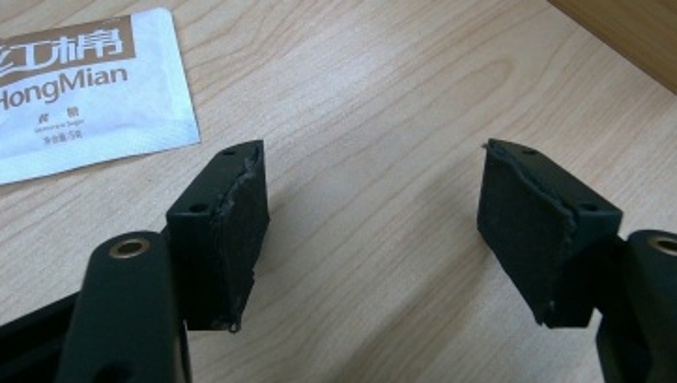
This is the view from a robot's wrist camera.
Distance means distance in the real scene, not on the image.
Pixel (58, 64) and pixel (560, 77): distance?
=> 152 millimeters.
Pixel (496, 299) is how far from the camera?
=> 100 millimeters.
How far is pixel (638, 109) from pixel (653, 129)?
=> 7 millimeters.
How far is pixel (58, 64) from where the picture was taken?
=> 122 millimeters.
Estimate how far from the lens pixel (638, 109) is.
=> 119 millimeters.
